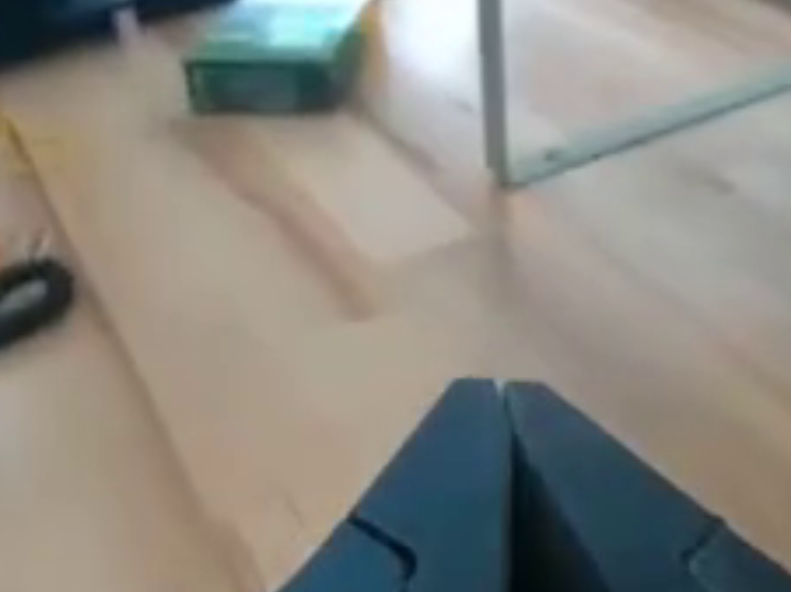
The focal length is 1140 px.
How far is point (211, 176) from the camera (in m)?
0.487
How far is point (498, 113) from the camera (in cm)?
43.6
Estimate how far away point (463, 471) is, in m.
0.083
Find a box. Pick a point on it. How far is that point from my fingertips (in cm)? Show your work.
Where the fingertips would meet: at (519, 430), depth ≈ 10.9 cm
Box: at (271, 64), depth ≈ 52.4 cm
Ahead = object depth - fingertip depth = 52.4 - 10.9 = 41.5 cm
Right of the fingertips ≈ -7.4 cm
Down from the fingertips ≈ -9.7 cm
Distance = sqrt(ahead^2 + right^2 + down^2) = sqrt(41.5^2 + (-7.4)^2 + (-9.7)^2) = 43.3 cm
